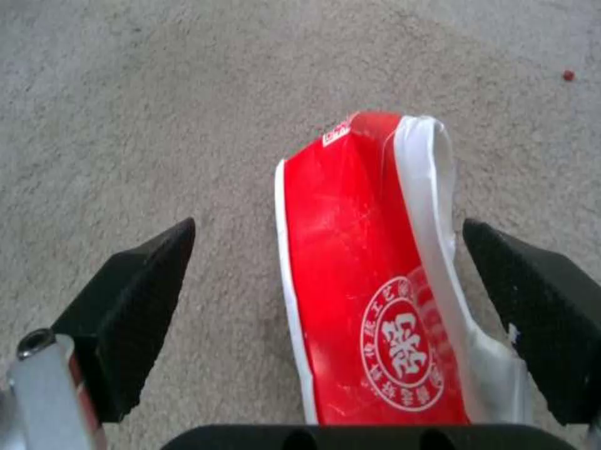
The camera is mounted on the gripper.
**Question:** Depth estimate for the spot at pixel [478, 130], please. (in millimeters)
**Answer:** About 177 millimeters

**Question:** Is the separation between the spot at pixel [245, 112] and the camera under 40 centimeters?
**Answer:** Yes

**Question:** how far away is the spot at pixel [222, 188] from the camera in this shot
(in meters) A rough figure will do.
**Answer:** About 0.19 meters

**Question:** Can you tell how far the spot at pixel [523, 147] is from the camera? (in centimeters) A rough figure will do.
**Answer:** About 17 centimeters

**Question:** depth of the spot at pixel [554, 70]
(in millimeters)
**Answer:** About 186 millimeters

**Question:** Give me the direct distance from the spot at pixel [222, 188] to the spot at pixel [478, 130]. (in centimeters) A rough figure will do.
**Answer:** About 15 centimeters

